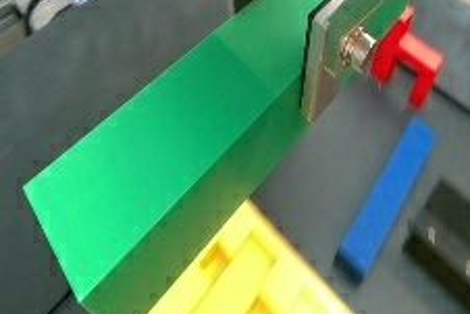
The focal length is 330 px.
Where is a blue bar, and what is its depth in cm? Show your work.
Location: (371, 229)
Edges: (350, 267), (425, 125)
Size in pixels = sqrt((425 - 350)^2 + (267 - 125)^2) = 161 px
True size: about 19.7 cm
Depth = focal length * true size / size in pixels = 330 * 19.7 / 161 = 40.4 cm
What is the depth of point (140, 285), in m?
0.118
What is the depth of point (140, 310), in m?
0.126
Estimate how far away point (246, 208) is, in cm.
38.0
